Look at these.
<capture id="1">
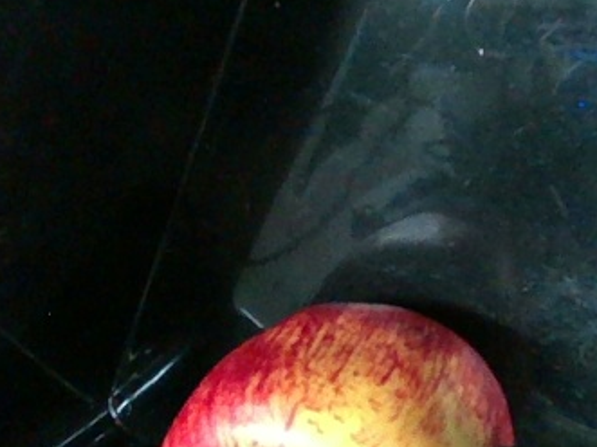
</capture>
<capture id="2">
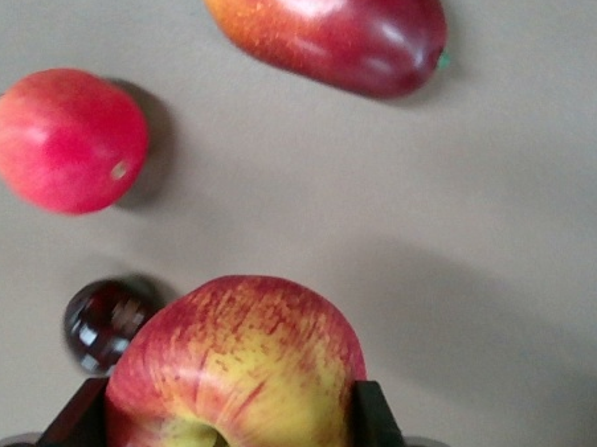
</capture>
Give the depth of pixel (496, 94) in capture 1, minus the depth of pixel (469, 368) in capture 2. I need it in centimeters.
-13.1 centimeters.
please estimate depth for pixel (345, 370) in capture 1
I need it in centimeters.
About 13.2 centimeters.
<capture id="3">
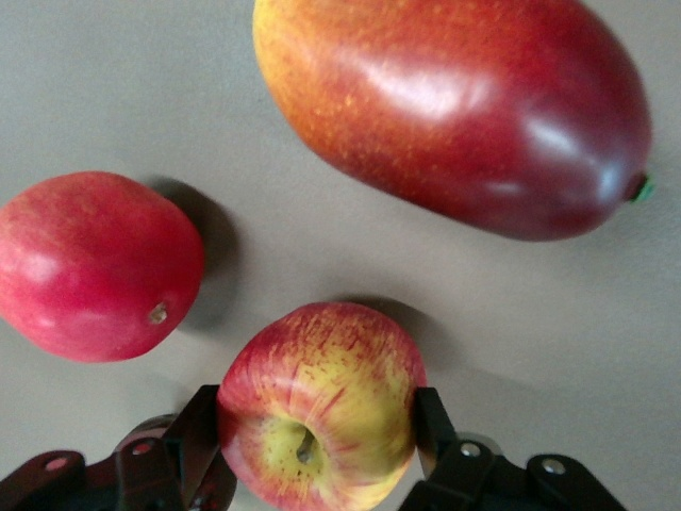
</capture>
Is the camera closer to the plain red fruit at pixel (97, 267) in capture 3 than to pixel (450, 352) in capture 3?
Yes.
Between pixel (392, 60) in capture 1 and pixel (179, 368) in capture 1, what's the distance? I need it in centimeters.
About 11.2 centimeters.
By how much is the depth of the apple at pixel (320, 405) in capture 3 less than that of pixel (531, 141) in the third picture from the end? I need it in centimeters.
3.2 centimeters.
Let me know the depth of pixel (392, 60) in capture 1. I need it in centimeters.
About 16.2 centimeters.
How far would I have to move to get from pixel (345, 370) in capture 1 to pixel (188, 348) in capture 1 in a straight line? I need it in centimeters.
About 8.8 centimeters.
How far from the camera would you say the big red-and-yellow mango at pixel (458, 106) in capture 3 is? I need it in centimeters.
About 9.6 centimeters.
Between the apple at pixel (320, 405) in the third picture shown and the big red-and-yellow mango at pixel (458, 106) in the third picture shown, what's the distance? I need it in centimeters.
About 9.0 centimeters.
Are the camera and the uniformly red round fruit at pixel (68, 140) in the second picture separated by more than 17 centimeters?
Yes.
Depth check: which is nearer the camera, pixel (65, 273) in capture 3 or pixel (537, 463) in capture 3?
Pixel (537, 463) in capture 3.
